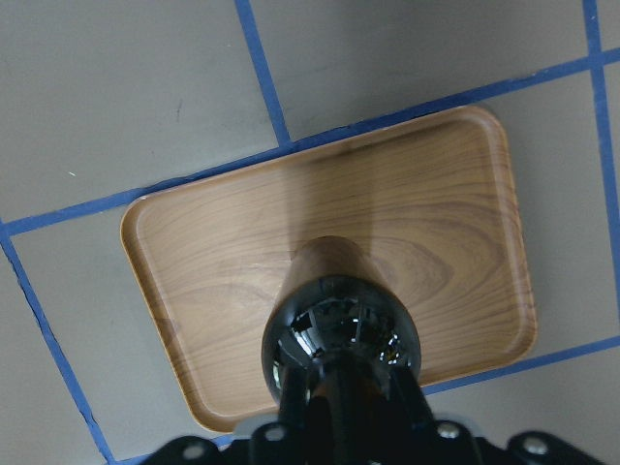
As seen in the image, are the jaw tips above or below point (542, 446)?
above

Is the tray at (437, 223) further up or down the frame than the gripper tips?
up

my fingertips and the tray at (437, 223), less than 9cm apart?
no

